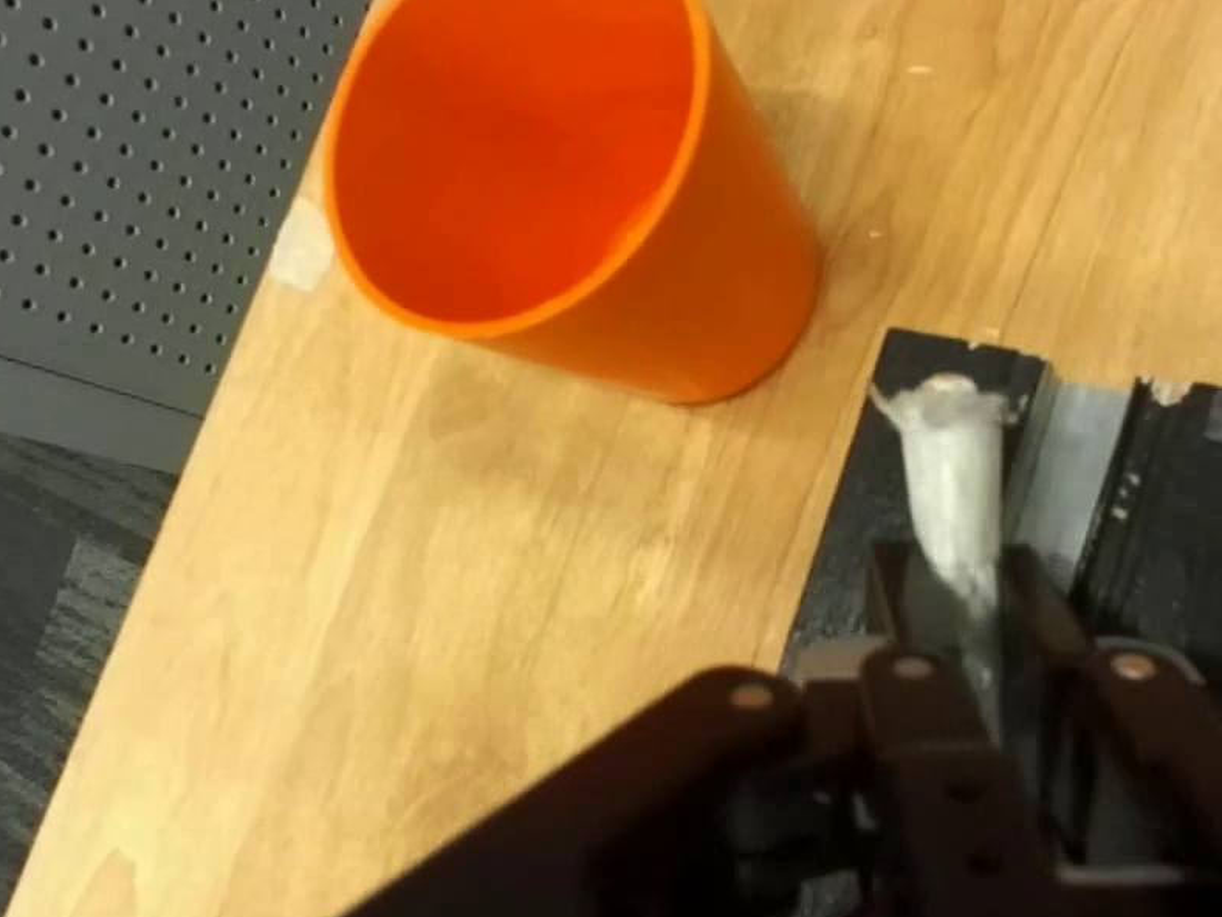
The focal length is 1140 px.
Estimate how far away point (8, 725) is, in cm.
138.5
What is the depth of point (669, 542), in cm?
25.9
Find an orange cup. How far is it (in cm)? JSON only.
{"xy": [569, 220], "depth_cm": 25.9}
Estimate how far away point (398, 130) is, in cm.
21.2
